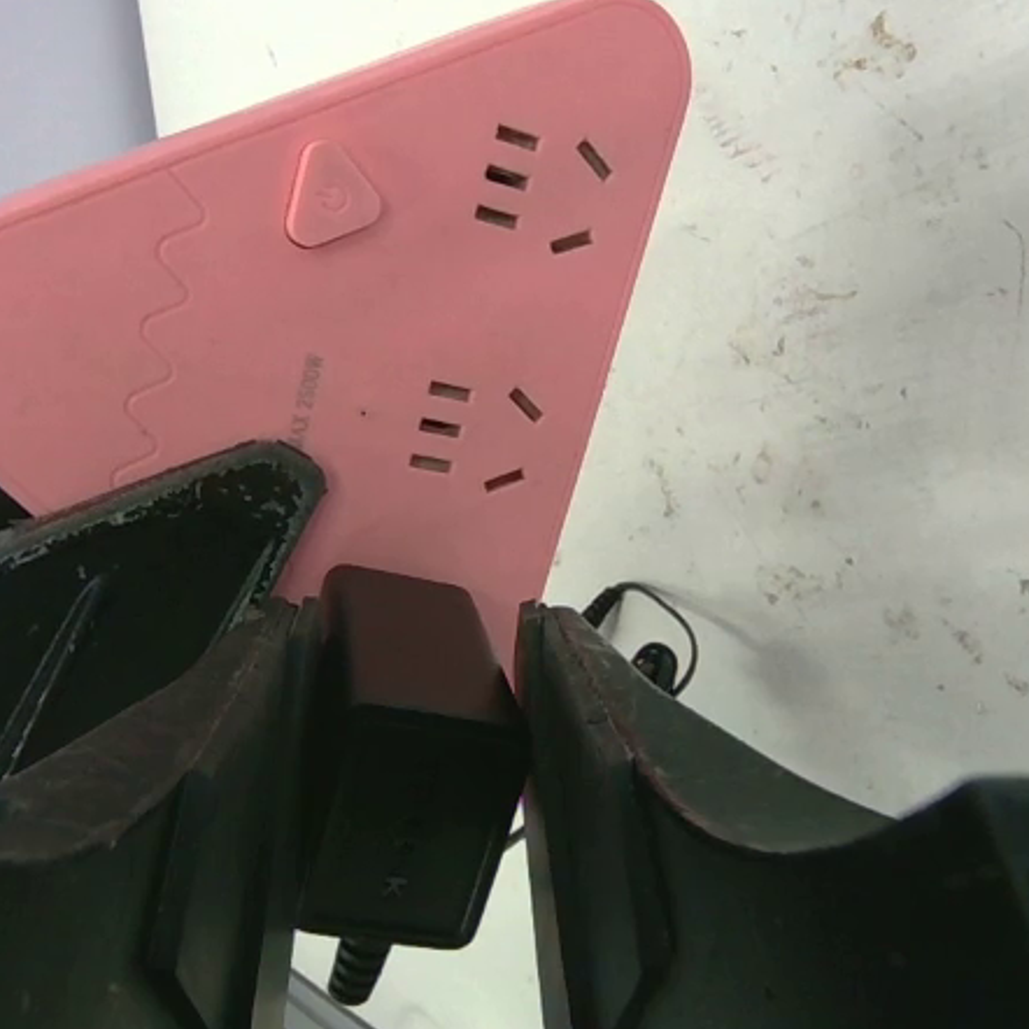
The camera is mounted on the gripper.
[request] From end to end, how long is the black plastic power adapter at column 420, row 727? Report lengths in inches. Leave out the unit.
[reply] 2.1
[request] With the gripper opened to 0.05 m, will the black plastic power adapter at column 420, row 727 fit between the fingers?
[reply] Yes
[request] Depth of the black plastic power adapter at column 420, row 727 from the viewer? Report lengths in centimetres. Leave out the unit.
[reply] 12.3
